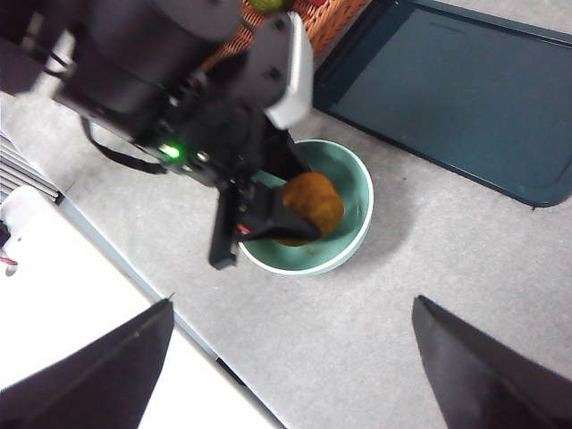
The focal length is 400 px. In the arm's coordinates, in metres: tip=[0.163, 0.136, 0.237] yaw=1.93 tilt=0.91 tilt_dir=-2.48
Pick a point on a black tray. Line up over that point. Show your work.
Black tray: pixel (466, 88)
Spot straight below the gripper: (394, 381)
Gap right in the image ≈ 0.094 m
Gap up in the image ≈ 0.249 m
Image right, in the arm's axes = (cos(yaw), sin(yaw)) = (cos(1.93), sin(1.93)) = (-0.352, 0.936)
Image up, in the arm's axes = (-sin(yaw), cos(yaw)) = (-0.936, -0.352)
Move = gap right · image right + gap up · image up = 0.094 · (-0.352, 0.936) + 0.249 · (-0.936, -0.352) = (-0.266, 0.000) m
Goal = tip + move = (0.163, 0.136) + (-0.266, 0.000) = (-0.103, 0.136) m
Length of the move = √((-0.266)² + 0.000²) = 0.266 m
Lined up already (within 0.02 m)? 0.266 ≥ 0.02, so no
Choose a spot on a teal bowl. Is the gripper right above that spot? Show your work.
Teal bowl: pixel (328, 158)
Spot straight below the gripper: (394, 381)
Gap right in the image ≈ -0.029 m
Gap up in the image ≈ 0.171 m
Image right, in the arm's axes = (cos(yaw), sin(yaw)) = (cos(1.93), sin(1.93)) = (-0.352, 0.936)
Image up, in the arm's axes = (-sin(yaw), cos(yaw)) = (-0.936, -0.352)
Move = gap right · image right + gap up · image up = -0.029 · (-0.352, 0.936) + 0.171 · (-0.936, -0.352) = (-0.150, -0.087) m
Goal = tip + move = (0.163, 0.136) + (-0.150, -0.087) = (0.013, 0.049) m
Length of the move = √((-0.150)² + (-0.087)²) = 0.173 m
Lined up (within 0.02 m)? 0.173 ≥ 0.02, so no
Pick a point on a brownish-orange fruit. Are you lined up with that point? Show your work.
Brownish-orange fruit: pixel (313, 197)
Spot straight below the gripper: (394, 381)
Gap right in the image ≈ -0.037 m
Gap up in the image ≈ 0.124 m
Image right, in the arm's axes = (cos(yaw), sin(yaw)) = (cos(1.93), sin(1.93)) = (-0.352, 0.936)
Image up, in the arm's axes = (-sin(yaw), cos(yaw)) = (-0.936, -0.352)
Move = gap right · image right + gap up · image up = -0.037 · (-0.352, 0.936) + 0.124 · (-0.936, -0.352) = (-0.103, -0.078) m
Goal = tip + move = (0.163, 0.136) + (-0.103, -0.078) = (0.060, 0.058) m
Length of the move = √((-0.103)² + (-0.078)²) = 0.129 m
Lined up (within 0.02 m)? 0.129 ≥ 0.02, so no
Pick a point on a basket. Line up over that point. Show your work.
Basket: pixel (324, 20)
Spot straight below the gripper: (394, 381)
Gap right in the image ≈ -0.022 m
Gap up in the image ≈ 0.319 m
Image right, in the arm's axes = (cos(yaw), sin(yaw)) = (cos(1.93), sin(1.93)) = (-0.352, 0.936)
Image up, in the arm's axes = (-sin(yaw), cos(yaw)) = (-0.936, -0.352)
Move = gap right · image right + gap up · image up = -0.022 · (-0.352, 0.936) + 0.319 · (-0.936, -0.352) = (-0.291, -0.133) m
Goal = tip + move = (0.163, 0.136) + (-0.291, -0.133) = (-0.128, 0.003) m
Length of the move = √((-0.291)² + (-0.133)²) = 0.320 m
Lined up already (within 0.02 m)? 0.320 ≥ 0.02, so no
